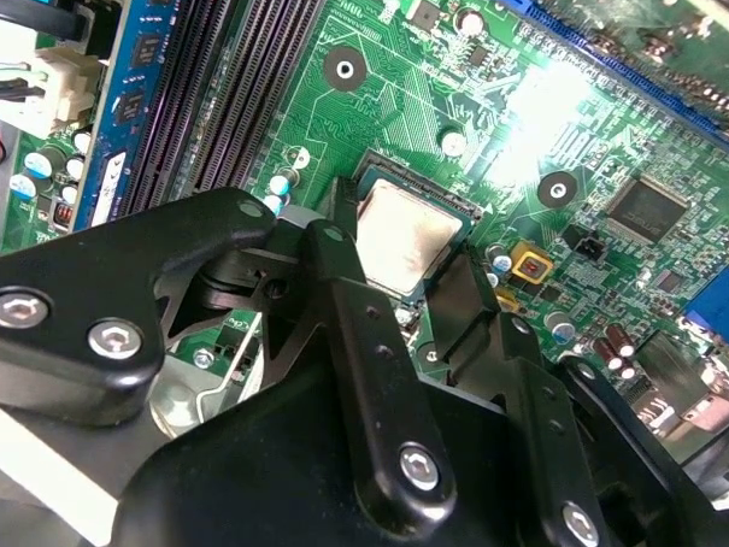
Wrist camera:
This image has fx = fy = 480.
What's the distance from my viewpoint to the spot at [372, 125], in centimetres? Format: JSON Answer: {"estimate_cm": 14.2}
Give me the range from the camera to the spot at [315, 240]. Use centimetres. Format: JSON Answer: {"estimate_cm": 10.7}
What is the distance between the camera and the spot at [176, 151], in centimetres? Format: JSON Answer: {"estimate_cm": 14.1}
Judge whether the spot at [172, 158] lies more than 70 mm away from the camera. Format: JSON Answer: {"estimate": true}
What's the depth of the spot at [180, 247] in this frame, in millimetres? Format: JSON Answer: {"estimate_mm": 86}
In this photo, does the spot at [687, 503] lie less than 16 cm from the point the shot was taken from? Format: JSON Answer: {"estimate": true}
